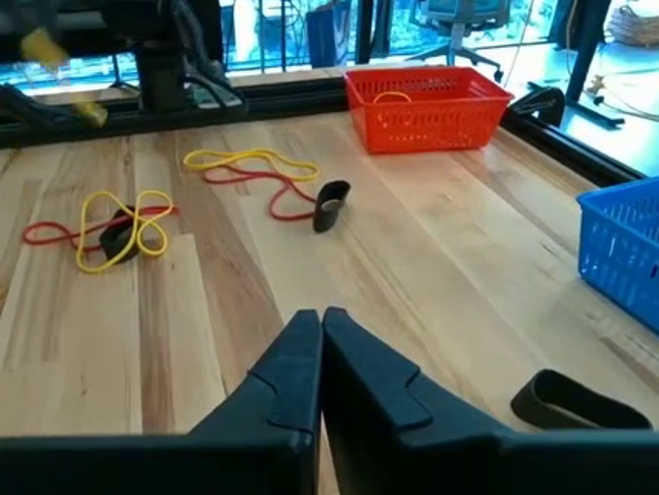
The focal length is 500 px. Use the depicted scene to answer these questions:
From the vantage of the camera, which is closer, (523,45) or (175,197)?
(175,197)

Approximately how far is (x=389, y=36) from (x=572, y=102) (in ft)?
4.014

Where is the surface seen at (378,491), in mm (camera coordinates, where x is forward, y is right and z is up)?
(65, 6, -32)

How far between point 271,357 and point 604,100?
3596 mm

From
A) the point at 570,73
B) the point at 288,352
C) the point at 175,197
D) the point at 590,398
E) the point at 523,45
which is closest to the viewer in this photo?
the point at 288,352

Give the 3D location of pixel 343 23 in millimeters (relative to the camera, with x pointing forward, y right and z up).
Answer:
(3170, 79, 1415)

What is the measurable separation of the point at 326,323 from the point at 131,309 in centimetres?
25.3

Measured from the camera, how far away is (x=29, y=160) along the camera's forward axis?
19.04 inches

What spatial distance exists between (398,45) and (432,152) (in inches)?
127.47

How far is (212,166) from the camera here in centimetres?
48.1

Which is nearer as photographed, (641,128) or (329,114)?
(329,114)

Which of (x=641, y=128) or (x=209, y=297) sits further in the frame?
(x=641, y=128)

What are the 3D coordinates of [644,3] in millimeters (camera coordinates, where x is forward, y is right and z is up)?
(3779, 2225, 1738)

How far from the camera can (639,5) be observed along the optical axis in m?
3.774

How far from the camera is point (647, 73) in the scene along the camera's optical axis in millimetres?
3618

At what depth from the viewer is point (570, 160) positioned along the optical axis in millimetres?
504

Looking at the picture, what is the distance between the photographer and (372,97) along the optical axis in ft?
1.892

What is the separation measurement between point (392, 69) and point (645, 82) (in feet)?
11.881

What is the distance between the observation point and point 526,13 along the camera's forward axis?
3.481 metres

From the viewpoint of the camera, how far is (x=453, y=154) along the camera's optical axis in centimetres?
52.2

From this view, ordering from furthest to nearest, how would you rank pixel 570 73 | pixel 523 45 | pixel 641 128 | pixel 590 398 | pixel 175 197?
pixel 523 45 → pixel 570 73 → pixel 641 128 → pixel 175 197 → pixel 590 398

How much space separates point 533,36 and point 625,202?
3785 mm

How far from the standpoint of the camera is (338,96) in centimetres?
61.7
